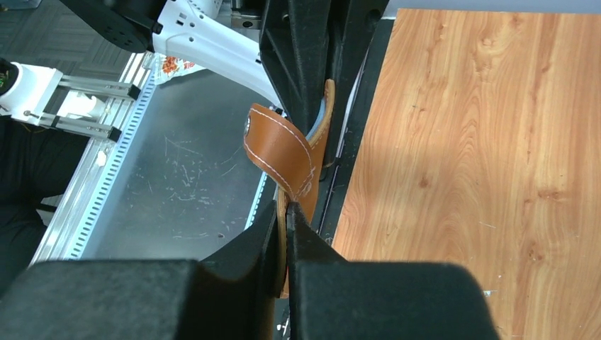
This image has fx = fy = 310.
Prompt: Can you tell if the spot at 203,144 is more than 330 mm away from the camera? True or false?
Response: True.

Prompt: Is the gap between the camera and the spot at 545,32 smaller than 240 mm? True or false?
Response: False.

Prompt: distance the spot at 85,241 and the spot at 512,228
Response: ~773 mm.

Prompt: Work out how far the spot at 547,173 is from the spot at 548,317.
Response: ~195 mm.

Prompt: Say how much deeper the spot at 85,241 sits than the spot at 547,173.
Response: ~188 mm.

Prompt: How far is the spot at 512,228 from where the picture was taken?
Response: ~429 mm.

